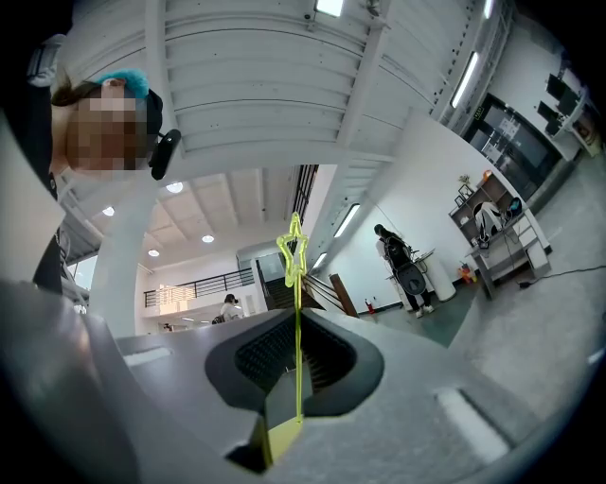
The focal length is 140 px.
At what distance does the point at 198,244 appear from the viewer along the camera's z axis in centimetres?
678.9

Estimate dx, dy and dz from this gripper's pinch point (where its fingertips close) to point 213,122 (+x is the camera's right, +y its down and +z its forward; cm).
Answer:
(-87.5, -125.4, 99.0)

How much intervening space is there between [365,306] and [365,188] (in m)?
3.347

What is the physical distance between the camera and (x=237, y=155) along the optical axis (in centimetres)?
133.5

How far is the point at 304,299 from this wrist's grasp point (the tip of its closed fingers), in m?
4.338

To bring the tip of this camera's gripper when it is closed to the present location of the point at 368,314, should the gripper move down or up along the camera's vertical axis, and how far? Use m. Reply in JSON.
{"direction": "down", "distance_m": 2.065}

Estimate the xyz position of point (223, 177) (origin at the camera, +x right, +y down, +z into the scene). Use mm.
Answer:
(-2994, -2459, 5056)

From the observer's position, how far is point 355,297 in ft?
14.005

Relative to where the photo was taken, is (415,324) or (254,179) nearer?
(415,324)

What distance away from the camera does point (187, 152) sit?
47.06 inches

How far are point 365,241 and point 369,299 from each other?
1698 mm

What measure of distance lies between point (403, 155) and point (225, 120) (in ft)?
8.955

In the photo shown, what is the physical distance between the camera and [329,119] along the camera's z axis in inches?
58.60

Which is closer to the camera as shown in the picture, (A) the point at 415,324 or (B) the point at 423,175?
(A) the point at 415,324

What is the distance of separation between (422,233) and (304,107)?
260.4 cm

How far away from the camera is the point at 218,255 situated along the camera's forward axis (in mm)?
6777

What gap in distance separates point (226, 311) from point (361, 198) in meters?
3.799

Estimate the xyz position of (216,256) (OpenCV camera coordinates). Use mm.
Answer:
(-4255, 904, 6730)

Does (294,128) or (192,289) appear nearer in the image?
(294,128)

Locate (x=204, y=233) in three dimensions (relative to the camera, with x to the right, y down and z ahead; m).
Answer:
(-5.185, -0.278, 6.971)

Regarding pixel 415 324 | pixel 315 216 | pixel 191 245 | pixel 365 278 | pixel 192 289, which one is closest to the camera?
pixel 415 324

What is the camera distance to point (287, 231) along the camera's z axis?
8.091m

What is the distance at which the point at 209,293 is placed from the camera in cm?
563.6

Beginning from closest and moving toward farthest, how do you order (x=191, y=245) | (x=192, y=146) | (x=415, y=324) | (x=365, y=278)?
(x=192, y=146), (x=415, y=324), (x=365, y=278), (x=191, y=245)

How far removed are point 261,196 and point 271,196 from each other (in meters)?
0.500

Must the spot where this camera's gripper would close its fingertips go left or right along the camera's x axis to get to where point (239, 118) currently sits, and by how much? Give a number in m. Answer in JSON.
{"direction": "left", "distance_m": 0.625}

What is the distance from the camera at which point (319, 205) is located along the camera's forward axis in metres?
2.647
